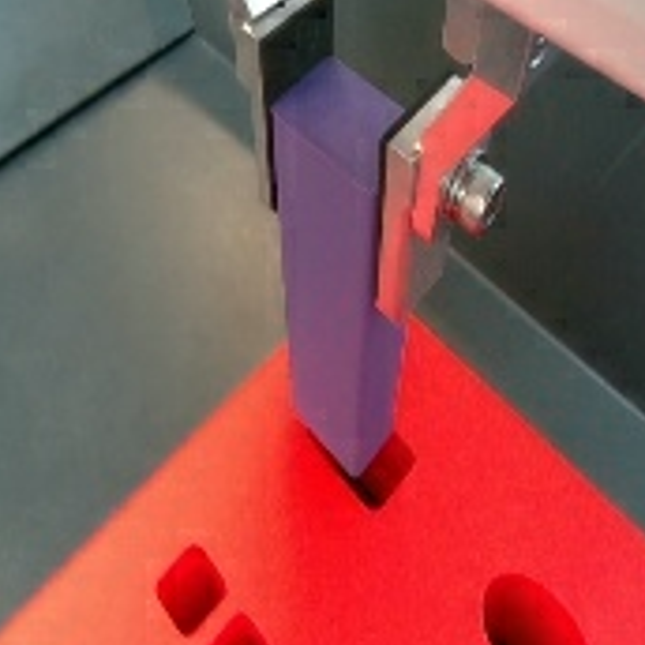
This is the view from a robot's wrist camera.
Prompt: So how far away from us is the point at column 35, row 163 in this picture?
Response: approx. 36.5 centimeters

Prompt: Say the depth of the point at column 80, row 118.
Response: approx. 38.5 centimeters

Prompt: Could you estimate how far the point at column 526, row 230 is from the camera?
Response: approx. 28.7 centimeters

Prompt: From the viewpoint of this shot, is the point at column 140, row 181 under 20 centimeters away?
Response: no

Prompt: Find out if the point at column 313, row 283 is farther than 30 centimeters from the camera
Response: no

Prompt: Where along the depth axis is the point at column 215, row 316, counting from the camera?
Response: approx. 30.5 centimeters

